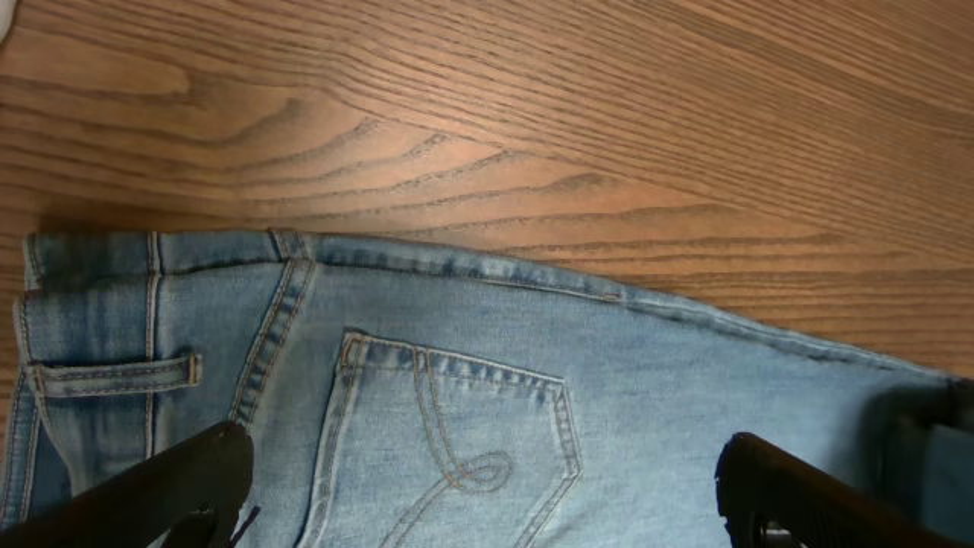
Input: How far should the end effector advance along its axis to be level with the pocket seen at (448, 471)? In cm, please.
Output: ~10.9 cm
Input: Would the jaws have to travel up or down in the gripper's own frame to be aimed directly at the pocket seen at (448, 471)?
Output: down
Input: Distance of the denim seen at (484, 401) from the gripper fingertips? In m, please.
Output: ~0.160 m
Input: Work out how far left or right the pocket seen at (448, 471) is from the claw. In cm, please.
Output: left by 2.0 cm
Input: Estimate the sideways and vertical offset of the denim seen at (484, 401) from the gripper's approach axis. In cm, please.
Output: left by 0.2 cm / down by 9.6 cm
